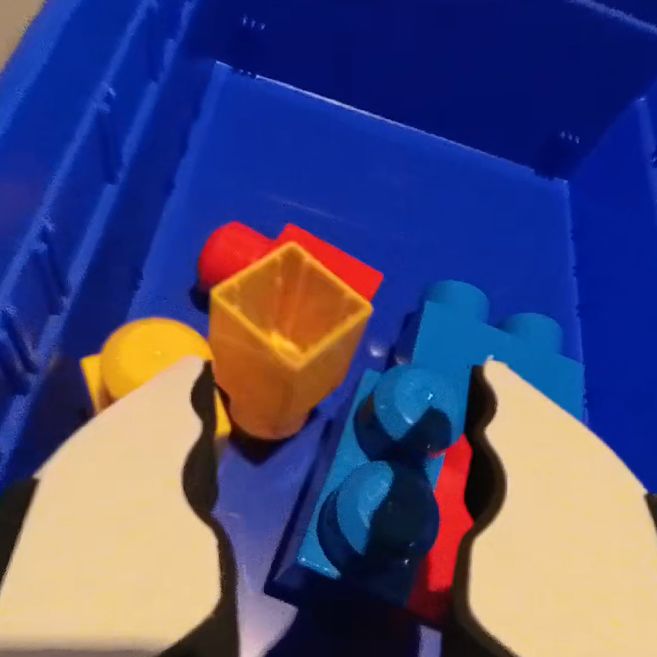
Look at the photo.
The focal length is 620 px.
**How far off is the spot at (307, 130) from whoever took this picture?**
About 30 centimetres.

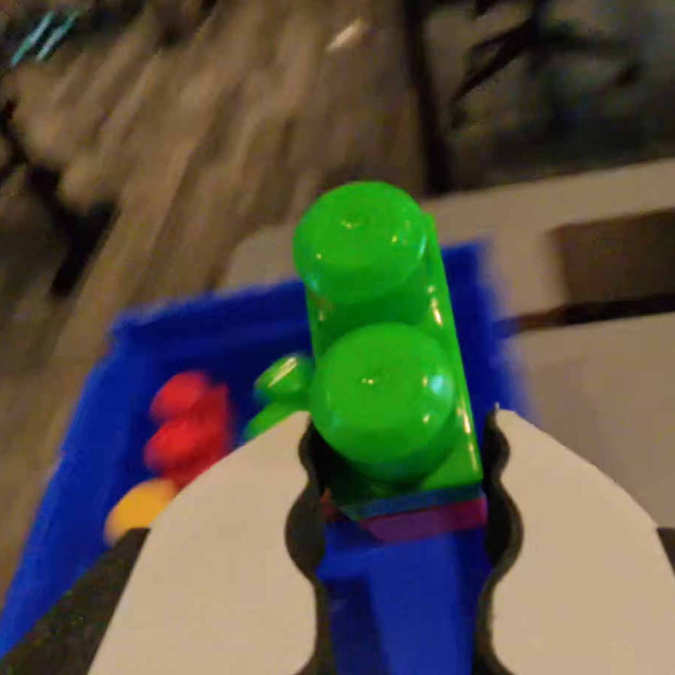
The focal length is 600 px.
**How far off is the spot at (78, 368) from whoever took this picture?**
About 193 centimetres.

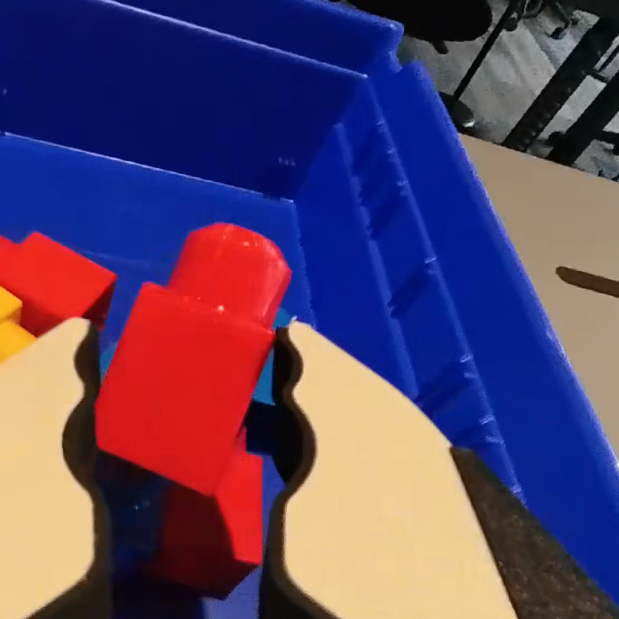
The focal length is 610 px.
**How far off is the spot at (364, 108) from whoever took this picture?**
About 32 centimetres.

